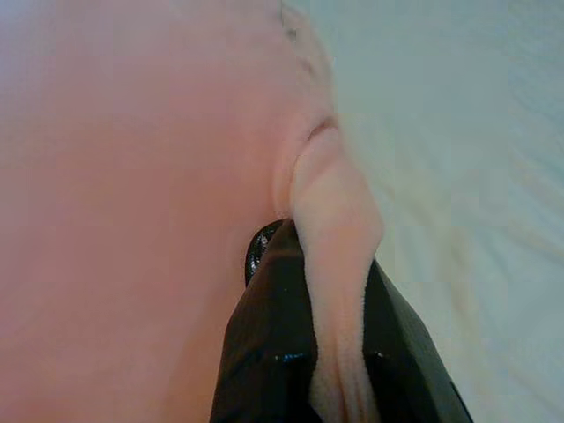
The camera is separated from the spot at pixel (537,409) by 0.190 m.
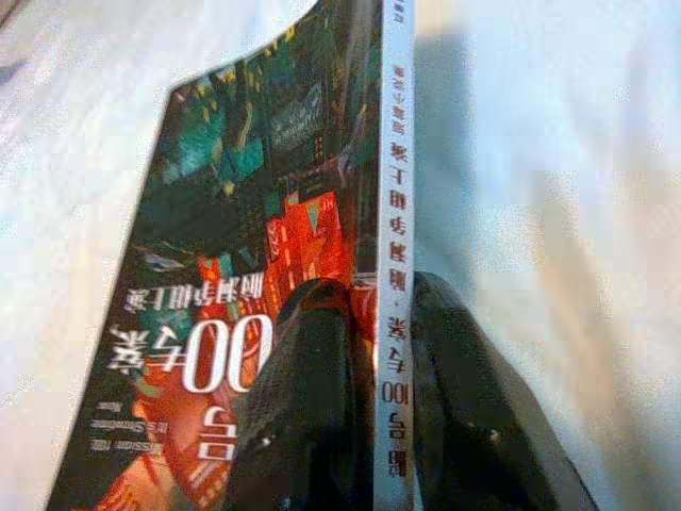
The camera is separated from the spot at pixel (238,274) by 0.148 m.
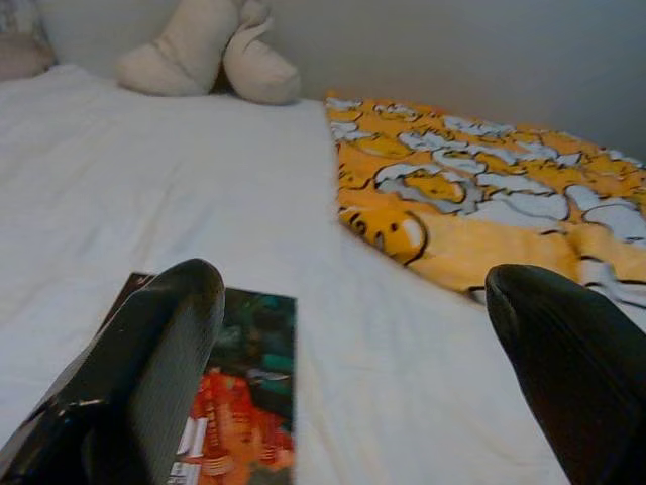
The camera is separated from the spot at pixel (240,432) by 0.245 m.
